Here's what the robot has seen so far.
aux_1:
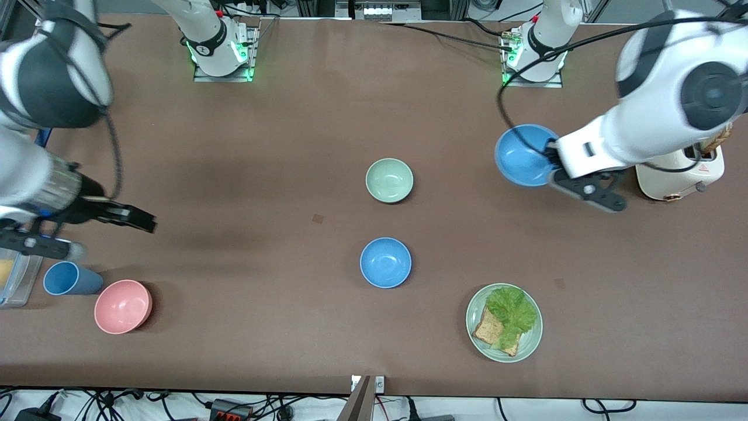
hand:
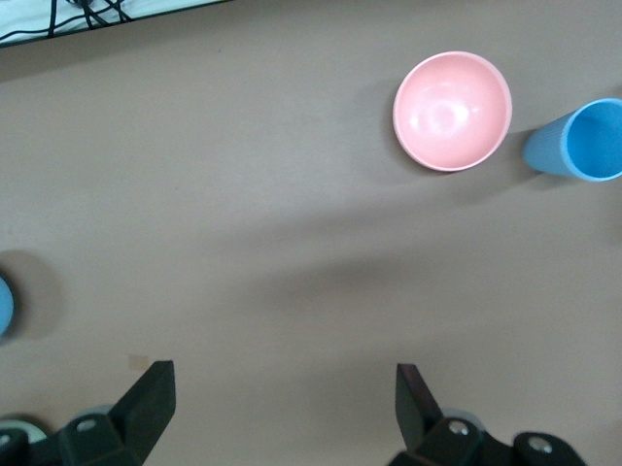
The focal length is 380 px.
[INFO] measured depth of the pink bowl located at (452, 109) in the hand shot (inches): 18.8
